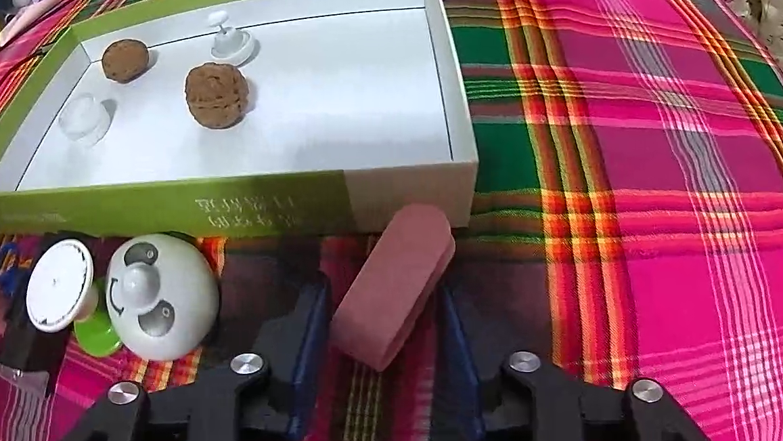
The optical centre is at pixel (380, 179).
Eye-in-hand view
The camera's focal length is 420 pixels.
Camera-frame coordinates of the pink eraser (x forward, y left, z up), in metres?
(0.109, -0.004, -0.030)
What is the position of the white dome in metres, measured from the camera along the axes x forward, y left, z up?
(0.115, 0.068, -0.038)
